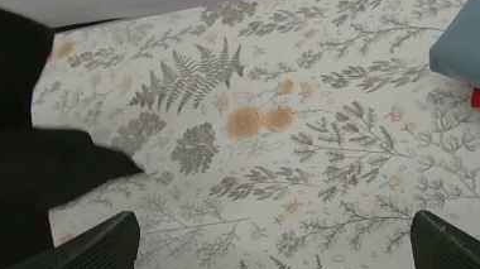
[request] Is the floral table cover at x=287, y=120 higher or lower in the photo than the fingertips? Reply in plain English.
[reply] The floral table cover at x=287, y=120 is higher in the photo.
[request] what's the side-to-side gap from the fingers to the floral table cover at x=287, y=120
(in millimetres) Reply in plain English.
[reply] Just about 9 mm to the right.
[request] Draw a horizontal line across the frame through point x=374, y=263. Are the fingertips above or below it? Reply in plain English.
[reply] In the frame, the fingertips are above point x=374, y=263.
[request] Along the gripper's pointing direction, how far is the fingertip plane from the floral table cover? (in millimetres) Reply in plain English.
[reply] 272 mm from the fingertips.
